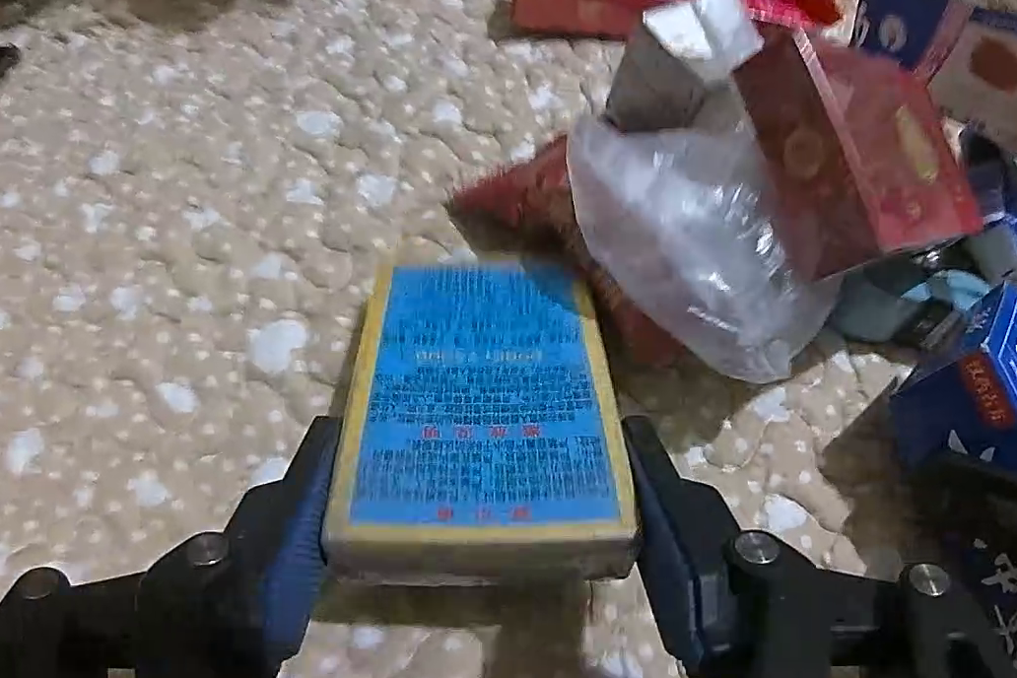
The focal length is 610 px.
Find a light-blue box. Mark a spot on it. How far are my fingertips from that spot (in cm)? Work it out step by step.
Where the fingertips would meet: pixel (481, 432), depth ≈ 13.1 cm
Light-blue box: pixel (481, 398), depth ≈ 11.8 cm
Forward = object depth - fingertip depth = 11.8 - 13.1 = -1.3 cm
Right of the fingertips ≈ 0.0 cm
Down from the fingertips ≈ -1.0 cm
Straight-line distance = sqrt(forward^2 + right^2 + down^2) = sqrt((-1.3)^2 + 0.0^2 + (-1.0)^2) = 1.6 cm
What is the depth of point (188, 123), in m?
0.227
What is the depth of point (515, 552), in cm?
9.2
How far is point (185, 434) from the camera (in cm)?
15.4
